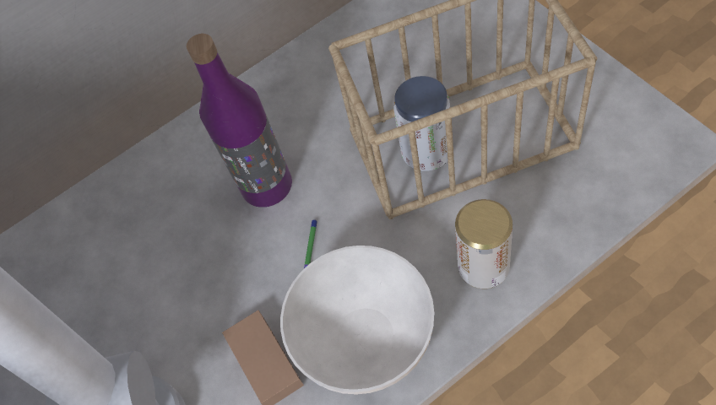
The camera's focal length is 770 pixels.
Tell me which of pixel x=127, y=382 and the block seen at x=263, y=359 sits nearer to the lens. From the camera's viewpoint, the closer of pixel x=127, y=382 and the block seen at x=263, y=359 is pixel x=127, y=382.
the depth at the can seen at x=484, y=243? Looking through the camera, the can seen at x=484, y=243 is about 87.1 cm away.
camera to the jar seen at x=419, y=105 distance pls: The distance from the camera to the jar seen at x=419, y=105 comes out to 97.0 cm.
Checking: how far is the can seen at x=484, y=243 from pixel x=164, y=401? Pixel x=164, y=401 lies at a distance from the can seen at x=484, y=243 of about 42.7 cm.
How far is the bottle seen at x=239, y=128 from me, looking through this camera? The depth of the bottle seen at x=239, y=128 is 92.1 cm.
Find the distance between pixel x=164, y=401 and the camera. Seen from the camera, pixel x=164, y=401 lies at a depth of 92.3 cm.
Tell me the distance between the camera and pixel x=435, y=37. The depth of pixel x=435, y=37 is 101.0 cm.
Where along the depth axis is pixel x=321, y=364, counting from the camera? The depth at pixel x=321, y=364 is 93.5 cm.
